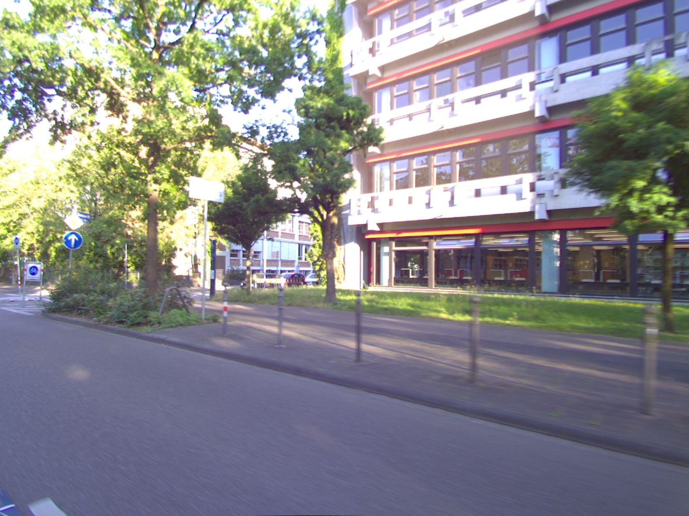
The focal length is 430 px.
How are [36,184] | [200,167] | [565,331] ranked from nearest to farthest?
[565,331]
[200,167]
[36,184]

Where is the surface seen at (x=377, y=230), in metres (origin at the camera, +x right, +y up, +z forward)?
(1.74, 1.47, 23.67)

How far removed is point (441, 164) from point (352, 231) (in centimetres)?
633

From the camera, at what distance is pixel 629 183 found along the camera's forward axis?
30.3 feet

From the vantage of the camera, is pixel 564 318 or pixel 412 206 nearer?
pixel 564 318

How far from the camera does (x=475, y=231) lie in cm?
2088

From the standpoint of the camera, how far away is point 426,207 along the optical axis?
21618 mm

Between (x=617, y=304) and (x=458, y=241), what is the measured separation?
12397mm

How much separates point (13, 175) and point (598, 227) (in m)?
43.1

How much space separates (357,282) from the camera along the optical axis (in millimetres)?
25626

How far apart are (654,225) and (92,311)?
1352 centimetres

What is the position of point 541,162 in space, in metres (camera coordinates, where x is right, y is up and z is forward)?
(8.69, 4.14, 19.77)

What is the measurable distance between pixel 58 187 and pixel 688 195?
32.9 m

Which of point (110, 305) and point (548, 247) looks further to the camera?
point (548, 247)

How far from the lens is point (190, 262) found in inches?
1652

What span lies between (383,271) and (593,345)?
16.7 meters

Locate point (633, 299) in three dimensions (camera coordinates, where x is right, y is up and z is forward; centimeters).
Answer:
(1097, -156, 1729)

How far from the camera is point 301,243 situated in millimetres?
63657

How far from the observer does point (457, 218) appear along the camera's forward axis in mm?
21445

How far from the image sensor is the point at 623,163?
29.8 feet

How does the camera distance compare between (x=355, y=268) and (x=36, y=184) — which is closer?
(x=355, y=268)

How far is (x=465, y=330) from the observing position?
9.97m

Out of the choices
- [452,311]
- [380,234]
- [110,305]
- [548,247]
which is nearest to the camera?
[110,305]
